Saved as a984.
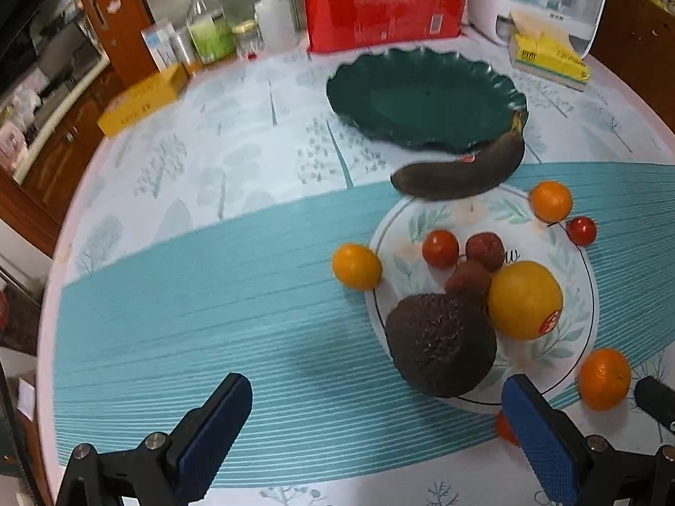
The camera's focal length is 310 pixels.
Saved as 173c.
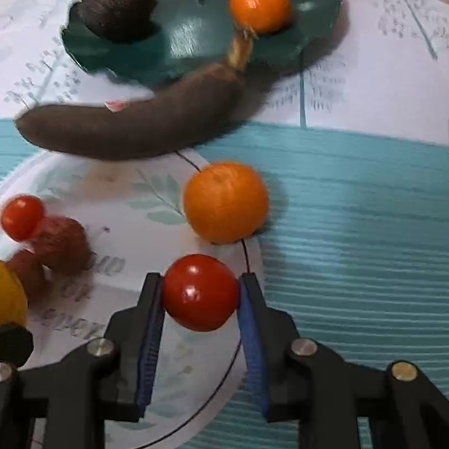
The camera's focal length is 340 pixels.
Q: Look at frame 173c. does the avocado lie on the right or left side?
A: left
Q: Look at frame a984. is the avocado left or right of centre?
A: right
